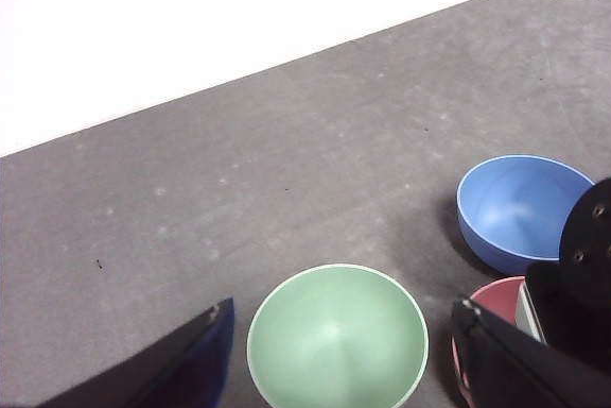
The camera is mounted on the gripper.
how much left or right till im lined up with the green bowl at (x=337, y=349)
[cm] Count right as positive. -0.6
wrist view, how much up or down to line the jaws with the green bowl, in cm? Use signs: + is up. -20.6
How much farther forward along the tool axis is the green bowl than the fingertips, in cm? 26.7
